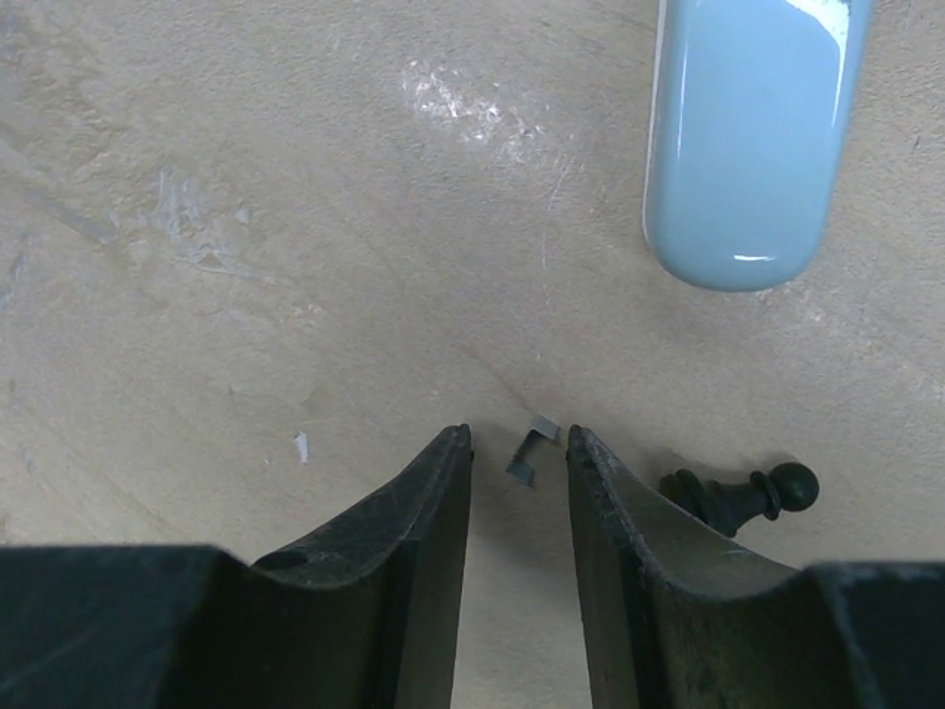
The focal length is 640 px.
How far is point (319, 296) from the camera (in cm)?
15.4
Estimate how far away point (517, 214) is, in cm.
14.4
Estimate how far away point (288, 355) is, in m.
0.158
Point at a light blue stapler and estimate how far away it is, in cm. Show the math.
Position in the image: (756, 58)
Opposite edges: (649, 133), (841, 149)
Apparent size = √((841 − 649)² + (149 − 133)²) = 193 px
Physical size ≈ 2.8 cm
Distance = focal length × physical size / apparent size = 640 × 2.8 / 193 = 9.3 cm
